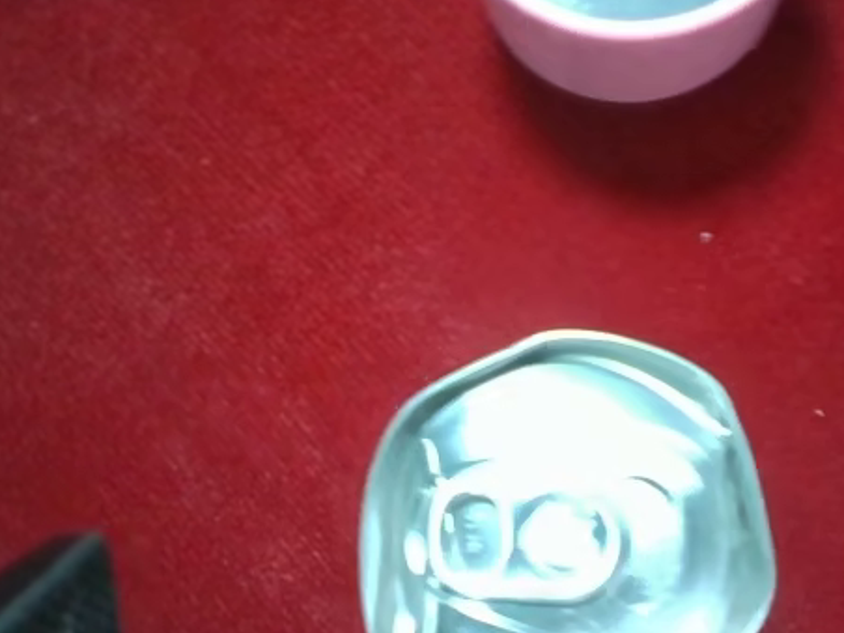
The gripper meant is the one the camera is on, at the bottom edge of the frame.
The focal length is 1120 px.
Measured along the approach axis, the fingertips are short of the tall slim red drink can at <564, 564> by 0.8 in.
